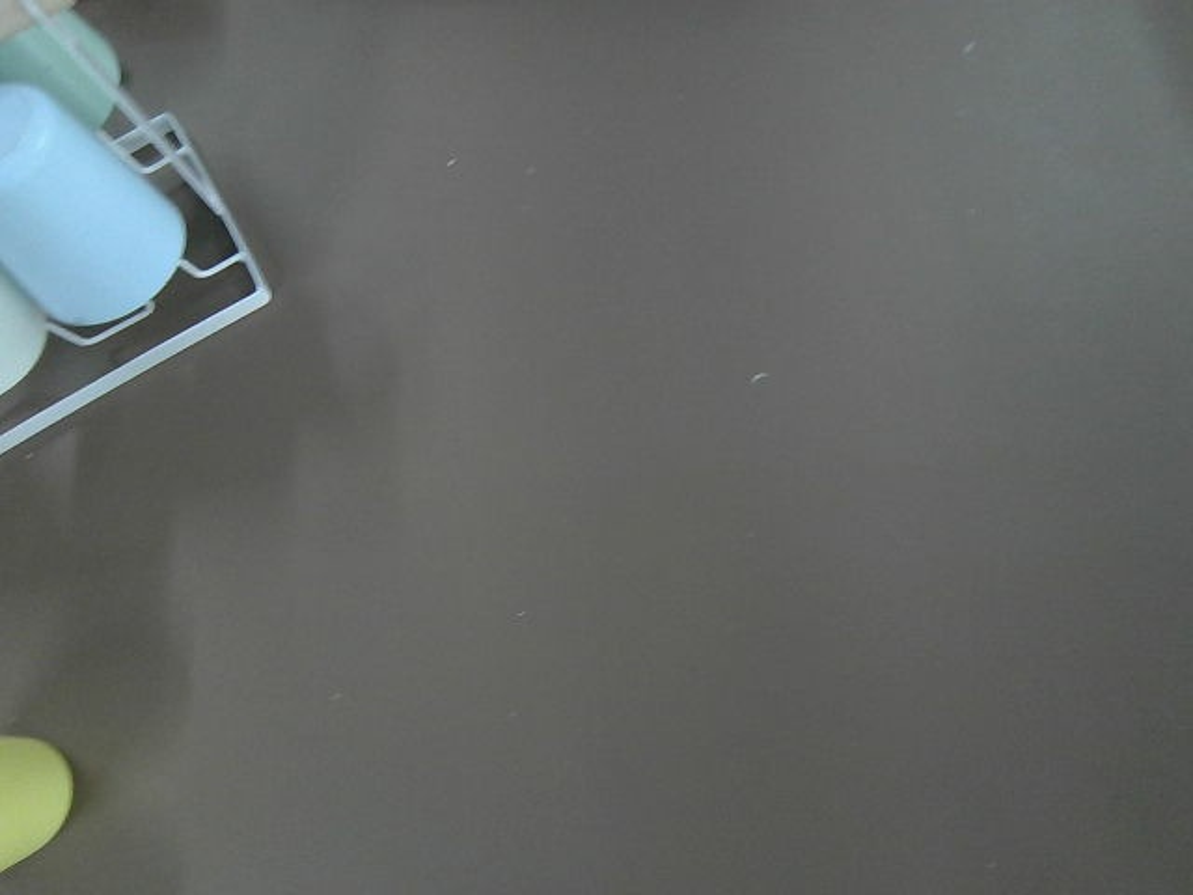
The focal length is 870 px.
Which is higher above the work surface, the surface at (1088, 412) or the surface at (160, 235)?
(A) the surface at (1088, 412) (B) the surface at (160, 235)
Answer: (B)
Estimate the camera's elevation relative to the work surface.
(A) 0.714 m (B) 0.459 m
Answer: (B)
